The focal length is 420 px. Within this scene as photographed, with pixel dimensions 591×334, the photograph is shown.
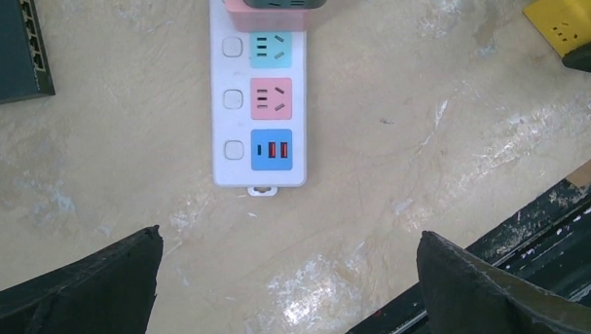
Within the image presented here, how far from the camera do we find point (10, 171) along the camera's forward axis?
1.268ft

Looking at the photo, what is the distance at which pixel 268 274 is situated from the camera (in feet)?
1.28

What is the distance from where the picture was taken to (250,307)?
394 millimetres

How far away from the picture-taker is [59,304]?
8.6 centimetres

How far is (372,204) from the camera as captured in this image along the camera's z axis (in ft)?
1.25

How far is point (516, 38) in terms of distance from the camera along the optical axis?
36.5 centimetres

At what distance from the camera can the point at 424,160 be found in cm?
37.7

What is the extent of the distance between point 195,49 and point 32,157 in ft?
0.58

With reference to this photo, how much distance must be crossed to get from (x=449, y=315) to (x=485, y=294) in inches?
1.02

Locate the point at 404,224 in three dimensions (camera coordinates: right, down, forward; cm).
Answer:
(10.1, 5.3, 38.3)

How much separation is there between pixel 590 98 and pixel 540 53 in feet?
0.21

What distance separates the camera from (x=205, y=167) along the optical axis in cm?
38.2

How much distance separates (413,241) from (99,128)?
0.995 feet

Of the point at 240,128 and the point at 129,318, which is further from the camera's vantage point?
the point at 240,128

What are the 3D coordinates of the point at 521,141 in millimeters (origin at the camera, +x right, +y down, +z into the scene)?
(207, -23, 374)

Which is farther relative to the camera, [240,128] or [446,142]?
[446,142]

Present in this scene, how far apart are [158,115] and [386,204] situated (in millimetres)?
221

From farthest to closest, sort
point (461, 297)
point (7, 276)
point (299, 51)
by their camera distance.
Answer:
point (7, 276) → point (299, 51) → point (461, 297)

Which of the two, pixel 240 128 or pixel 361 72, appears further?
pixel 361 72

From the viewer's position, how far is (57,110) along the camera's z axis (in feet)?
1.25

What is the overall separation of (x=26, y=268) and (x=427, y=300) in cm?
39.6

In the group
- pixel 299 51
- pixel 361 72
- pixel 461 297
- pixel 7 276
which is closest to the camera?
pixel 461 297

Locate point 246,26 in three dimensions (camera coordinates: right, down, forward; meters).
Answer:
(-0.037, -0.108, 0.323)
